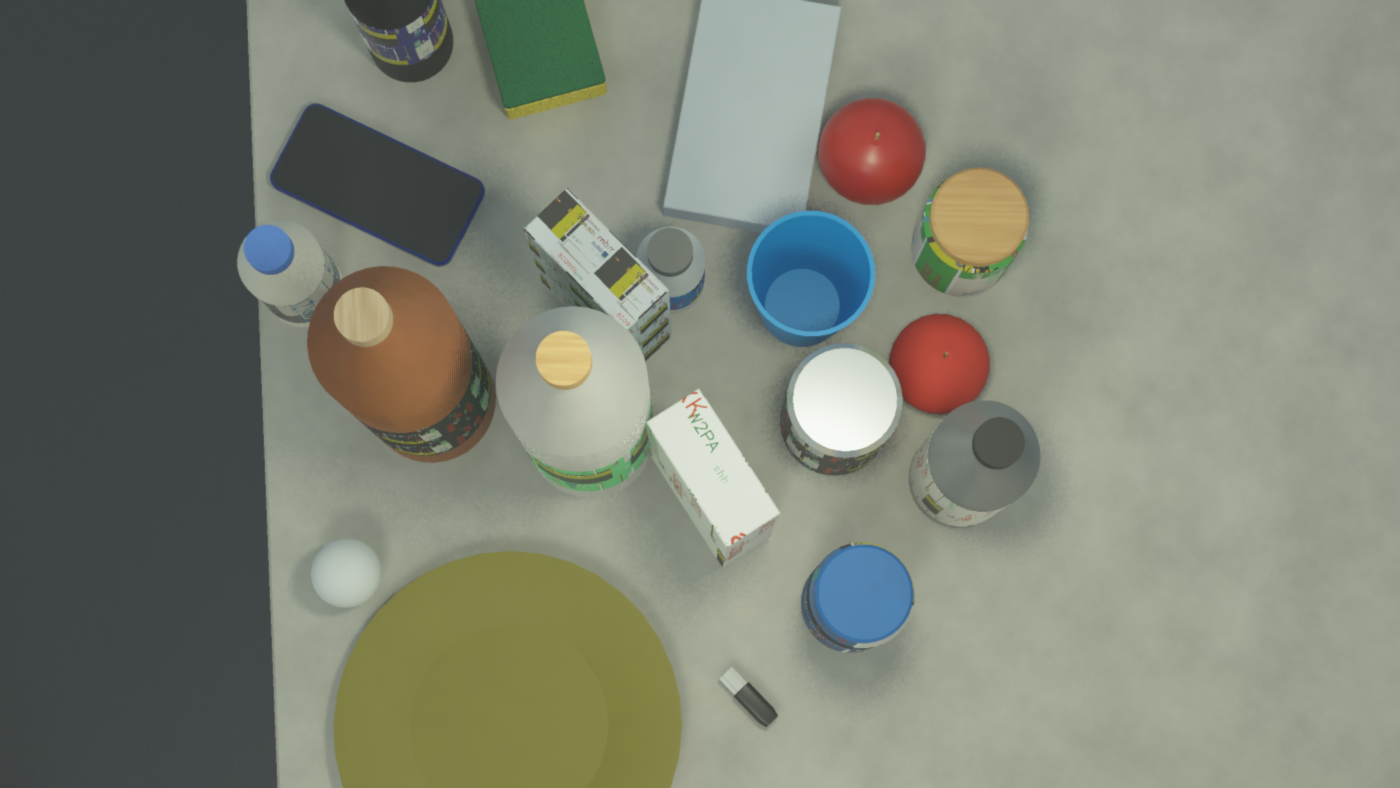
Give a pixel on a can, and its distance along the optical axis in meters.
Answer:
[840,408], 1.324 meters

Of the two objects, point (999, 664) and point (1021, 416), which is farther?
point (999, 664)

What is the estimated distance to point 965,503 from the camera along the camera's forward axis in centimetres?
128.7

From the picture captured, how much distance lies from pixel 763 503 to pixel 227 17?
133.6cm

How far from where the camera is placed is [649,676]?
1.395 m

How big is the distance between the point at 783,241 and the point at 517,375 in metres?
0.275

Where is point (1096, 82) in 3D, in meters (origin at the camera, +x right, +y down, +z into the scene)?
(0.281, -0.221, 1.472)

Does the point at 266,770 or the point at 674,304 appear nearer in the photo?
the point at 674,304

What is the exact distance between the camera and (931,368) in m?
1.378

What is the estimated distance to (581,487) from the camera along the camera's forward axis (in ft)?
4.468

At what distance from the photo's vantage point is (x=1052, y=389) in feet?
4.719

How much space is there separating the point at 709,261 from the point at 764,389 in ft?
0.322

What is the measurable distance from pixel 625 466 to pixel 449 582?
0.166 m

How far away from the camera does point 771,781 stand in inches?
55.01

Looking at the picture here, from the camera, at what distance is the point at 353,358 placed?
1159 mm

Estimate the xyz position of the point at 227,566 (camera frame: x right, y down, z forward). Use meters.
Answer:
(-0.513, 0.187, 2.257)

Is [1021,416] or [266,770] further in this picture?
[266,770]

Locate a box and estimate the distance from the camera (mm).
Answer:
(751, 112), 1439 mm

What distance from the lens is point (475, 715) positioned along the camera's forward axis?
4.590ft
